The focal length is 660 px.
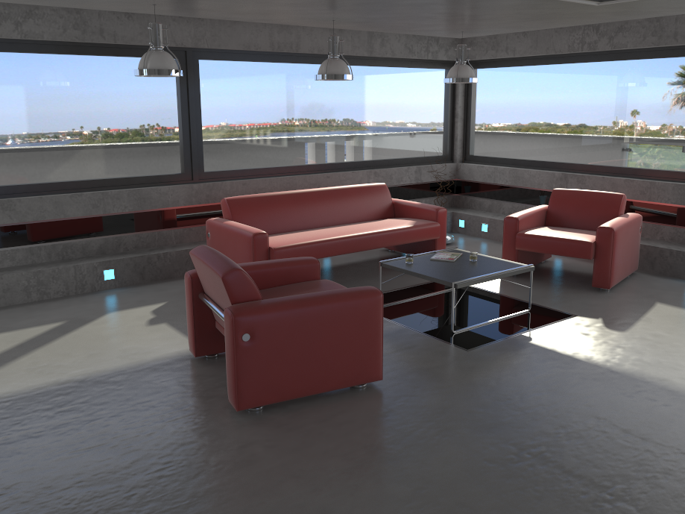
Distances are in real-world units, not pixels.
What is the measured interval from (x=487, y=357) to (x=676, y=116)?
173 inches

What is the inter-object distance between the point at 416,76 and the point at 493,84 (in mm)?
1119

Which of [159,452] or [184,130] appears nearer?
[159,452]

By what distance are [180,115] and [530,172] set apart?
183 inches

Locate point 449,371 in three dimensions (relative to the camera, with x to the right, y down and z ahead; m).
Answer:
(0.76, 0.81, 4.68)

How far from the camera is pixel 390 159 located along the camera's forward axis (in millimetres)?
9312

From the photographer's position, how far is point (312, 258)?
5.18 metres

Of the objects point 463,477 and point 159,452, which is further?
point 159,452

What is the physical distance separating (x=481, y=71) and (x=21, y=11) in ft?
20.0

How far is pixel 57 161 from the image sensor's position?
22.1ft

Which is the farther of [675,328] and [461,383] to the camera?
[675,328]

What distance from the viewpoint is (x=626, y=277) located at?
714cm

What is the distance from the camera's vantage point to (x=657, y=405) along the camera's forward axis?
4144mm

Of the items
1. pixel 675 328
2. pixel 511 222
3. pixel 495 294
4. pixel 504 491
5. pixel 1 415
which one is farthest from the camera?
pixel 511 222

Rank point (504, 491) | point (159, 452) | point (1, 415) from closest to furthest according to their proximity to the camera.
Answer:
1. point (504, 491)
2. point (159, 452)
3. point (1, 415)

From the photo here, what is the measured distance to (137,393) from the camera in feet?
14.3

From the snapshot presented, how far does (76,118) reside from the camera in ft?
22.2

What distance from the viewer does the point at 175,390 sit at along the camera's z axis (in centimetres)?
439

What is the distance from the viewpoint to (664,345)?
17.0ft

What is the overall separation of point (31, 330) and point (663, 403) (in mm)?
4851

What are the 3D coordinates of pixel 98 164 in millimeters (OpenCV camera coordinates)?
(-2575, -977, 6976)

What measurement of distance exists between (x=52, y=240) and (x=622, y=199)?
600 cm

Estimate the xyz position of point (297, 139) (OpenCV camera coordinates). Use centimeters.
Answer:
(-57, -149, 840)
